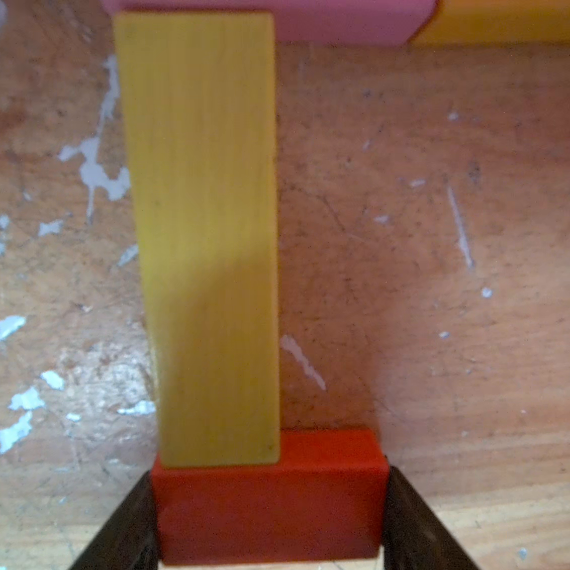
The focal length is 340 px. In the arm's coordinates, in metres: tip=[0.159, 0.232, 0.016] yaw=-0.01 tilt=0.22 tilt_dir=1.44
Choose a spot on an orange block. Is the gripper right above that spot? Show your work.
Orange block: at (297, 509)
Spot straight below the gripper: (275, 489)
Error right in the picture: about 0.006 m
Error up in the picture: about 0.002 m
Picture right, in the arm's axes = (cos(yaw), sin(yaw)) = (cos(-0.01), sin(-0.01)) = (1.000, -0.010)
Picture up, in the arm's axes = (-sin(yaw), cos(yaw)) = (0.010, 1.000)
Move = error right * picture right + error up * picture up = 0.006 * (1.000, -0.010) + 0.002 * (0.010, 1.000) = (0.006, 0.002) m
Goal = tip + move = (0.159, 0.232) + (0.006, 0.002) = (0.165, 0.234) m
Distance to move = sqrt(0.006^2 + 0.002^2) = 0.006 m
Lined up (within 0.02 m)? 0.006 < 0.02, so yes
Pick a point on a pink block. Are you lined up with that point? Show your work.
Pink block: at (327, 21)
Spot straight below the gripper: (275, 489)
Error right in the picture: about 0.009 m
Error up in the picture: about 0.105 m
Picture right, in the arm's axes = (cos(yaw), sin(yaw)) = (cos(-0.01), sin(-0.01)) = (1.000, -0.010)
Picture up, in the arm's axes = (-sin(yaw), cos(yaw)) = (0.010, 1.000)
Move = error right * picture right + error up * picture up = 0.009 * (1.000, -0.010) + 0.105 * (0.010, 1.000) = (0.010, 0.105) m
Goal = tip + move = (0.159, 0.232) + (0.010, 0.105) = (0.169, 0.337) m
Distance to move = sqrt(0.010^2 + 0.105^2) = 0.105 m
Lined up (within 0.02 m)? 0.105 >= 0.02, so no
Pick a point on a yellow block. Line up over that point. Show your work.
Yellow block: at (468, 21)
Spot straight below the gripper: (275, 489)
Error right in the picture: about 0.037 m
Error up in the picture: about 0.105 m
Picture right, in the arm's axes = (cos(yaw), sin(yaw)) = (cos(-0.01), sin(-0.01)) = (1.000, -0.010)
Picture up, in the arm's axes = (-sin(yaw), cos(yaw)) = (0.010, 1.000)
Move = error right * picture right + error up * picture up = 0.037 * (1.000, -0.010) + 0.105 * (0.010, 1.000) = (0.038, 0.105) m
Goal = tip + move = (0.159, 0.232) + (0.038, 0.105) = (0.197, 0.337) m
Distance to move = sqrt(0.038^2 + 0.105^2) = 0.112 m
Already lined up (within 0.02 m)? 0.112 >= 0.02, so no
